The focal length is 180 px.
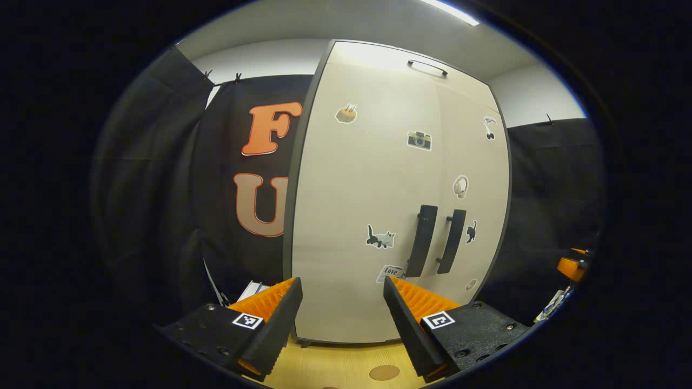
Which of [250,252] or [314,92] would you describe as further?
[250,252]

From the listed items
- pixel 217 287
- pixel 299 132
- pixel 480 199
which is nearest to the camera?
pixel 299 132

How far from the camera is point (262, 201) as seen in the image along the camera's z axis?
690 mm

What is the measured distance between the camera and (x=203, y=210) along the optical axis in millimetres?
624

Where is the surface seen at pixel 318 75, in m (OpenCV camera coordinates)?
(-0.059, -0.299, 0.285)

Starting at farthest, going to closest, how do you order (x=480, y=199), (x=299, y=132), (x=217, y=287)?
1. (x=217, y=287)
2. (x=480, y=199)
3. (x=299, y=132)

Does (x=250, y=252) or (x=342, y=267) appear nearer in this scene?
(x=342, y=267)

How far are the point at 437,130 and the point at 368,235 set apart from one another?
0.291 metres

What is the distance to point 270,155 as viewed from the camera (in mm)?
684

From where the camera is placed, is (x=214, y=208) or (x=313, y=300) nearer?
(x=313, y=300)

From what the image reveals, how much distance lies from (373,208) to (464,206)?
22.1 cm

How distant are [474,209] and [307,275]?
408 millimetres

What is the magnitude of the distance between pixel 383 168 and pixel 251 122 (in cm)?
73.5

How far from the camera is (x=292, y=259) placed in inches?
11.56

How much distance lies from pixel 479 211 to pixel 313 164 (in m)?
0.403

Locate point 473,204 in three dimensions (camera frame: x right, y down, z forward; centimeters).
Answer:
(30.6, 2.0, 32.9)

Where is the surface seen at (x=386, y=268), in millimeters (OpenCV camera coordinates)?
(84, 164, 313)

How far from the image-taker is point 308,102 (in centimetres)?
28.7

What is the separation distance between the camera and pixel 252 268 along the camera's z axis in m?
0.709

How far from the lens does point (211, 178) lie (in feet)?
2.106

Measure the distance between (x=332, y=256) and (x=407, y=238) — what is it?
15.1 cm

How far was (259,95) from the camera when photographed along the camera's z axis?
2.278 feet

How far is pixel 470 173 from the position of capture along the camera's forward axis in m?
0.324
